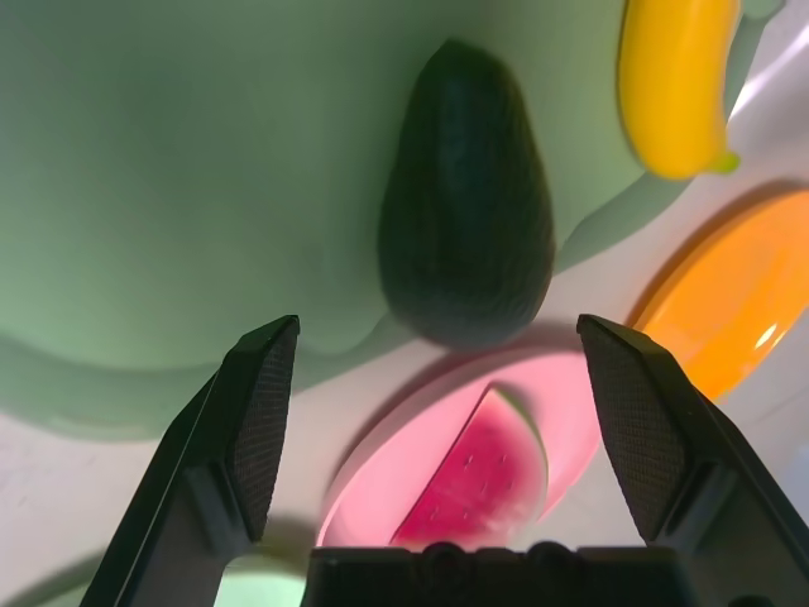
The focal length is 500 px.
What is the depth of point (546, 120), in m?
0.196
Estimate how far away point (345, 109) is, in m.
0.161
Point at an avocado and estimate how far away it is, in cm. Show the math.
Location: (464, 247)
Edges: (440, 343), (509, 72)
Size in the image = √((509 − 440)² + (343 − 72)²) = 280 px
Physical size ≈ 9.0 cm
Distance = focal length × physical size ÷ size in the image = 500 × 9.0 ÷ 280 = 16.1 cm
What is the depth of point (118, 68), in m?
0.131
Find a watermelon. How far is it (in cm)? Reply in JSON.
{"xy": [487, 487], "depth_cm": 29.1}
